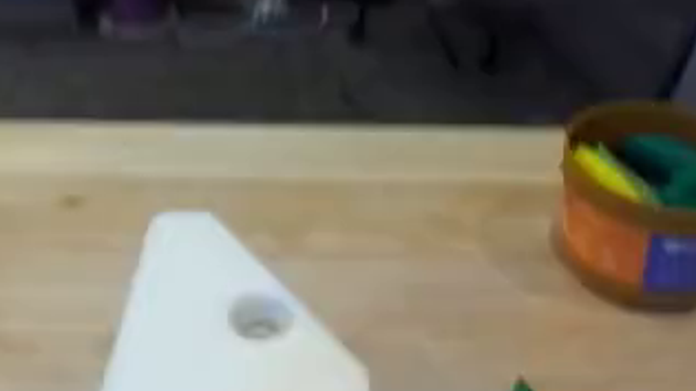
Operator: Find the distance between pixel (332, 230) and the camera. Use centimetres. Round it.
Robot: Roughly 64 centimeters.
Operator: For this image, determine the depth of pixel (67, 330). Use centimetres. Round it.
Robot: Roughly 56 centimeters.
Operator: Measure the straight-line distance from pixel (332, 230) to pixel (484, 228). Use centimetres. Round it.
Robot: Roughly 12 centimeters.
Operator: checking depth order, pixel (648, 65) or pixel (339, 20) nearer the camera?
Robot: Pixel (648, 65).
